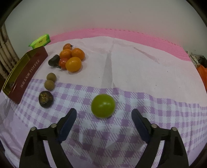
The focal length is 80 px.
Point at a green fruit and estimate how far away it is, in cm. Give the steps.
Position in the image: (103, 105)
Edge pixels: (91, 104), (115, 108)
Apparent span = √((115 − 91)² + (108 − 104)²) = 24 px
True span ≈ 3.5 cm
Depth = focal length × true span / apparent span = 80 × 3.5 / 24 = 11.7 cm
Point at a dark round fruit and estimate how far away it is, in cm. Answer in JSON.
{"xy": [46, 99], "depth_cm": 12.8}
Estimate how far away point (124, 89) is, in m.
0.15
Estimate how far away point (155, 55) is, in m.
0.22
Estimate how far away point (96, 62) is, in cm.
20.0
